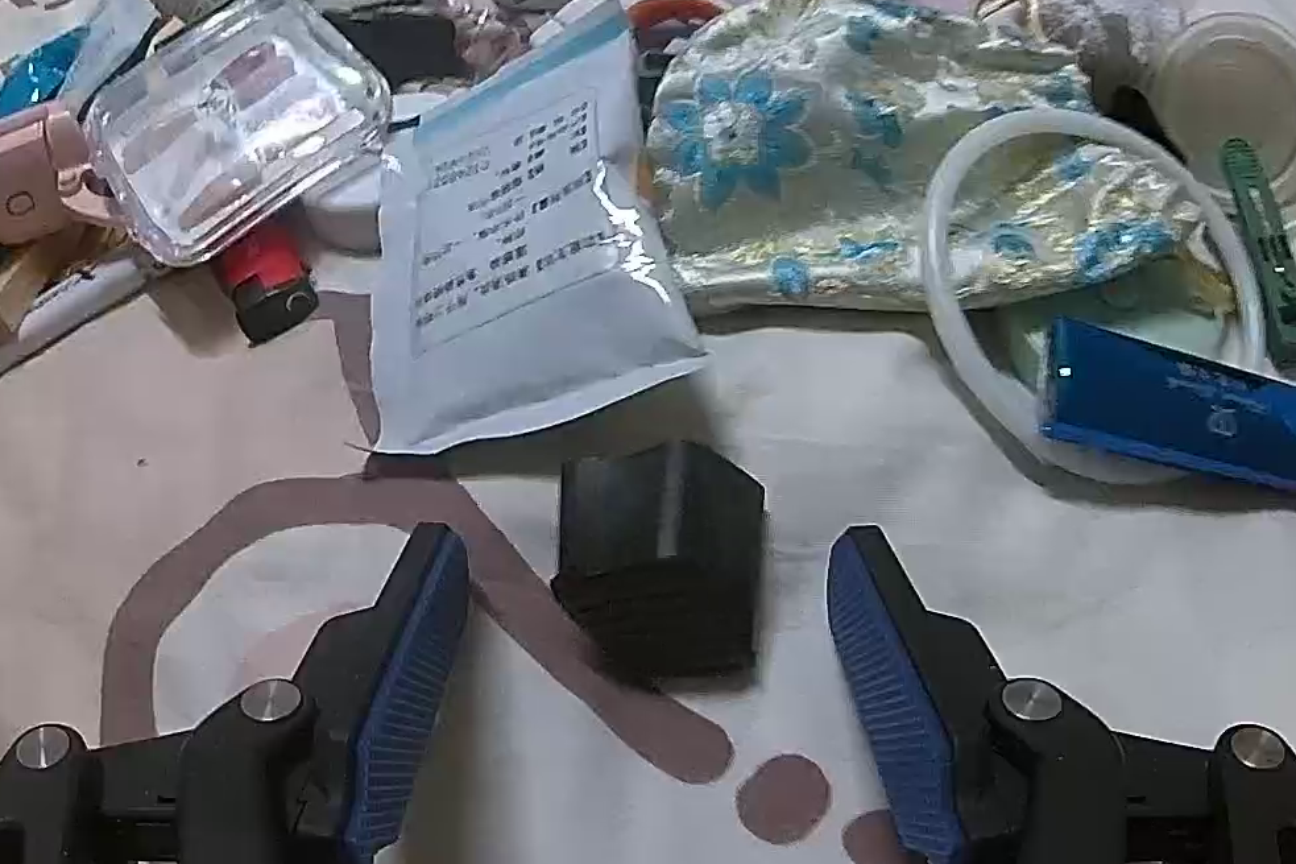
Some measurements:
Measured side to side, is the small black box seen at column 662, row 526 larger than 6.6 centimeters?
no
